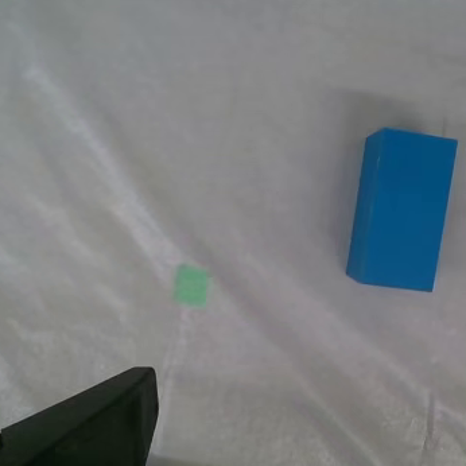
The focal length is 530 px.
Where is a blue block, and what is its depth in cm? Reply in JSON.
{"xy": [407, 170], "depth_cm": 26.7}
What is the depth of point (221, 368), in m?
0.311
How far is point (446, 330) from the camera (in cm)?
32.5
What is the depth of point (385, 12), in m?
0.287
